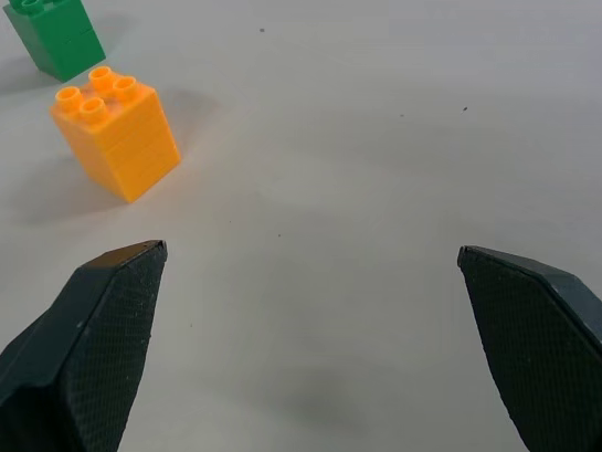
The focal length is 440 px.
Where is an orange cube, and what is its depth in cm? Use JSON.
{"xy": [112, 122], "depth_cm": 15.7}
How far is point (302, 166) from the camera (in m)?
0.178
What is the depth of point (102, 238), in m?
0.166
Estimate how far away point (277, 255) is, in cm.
14.8
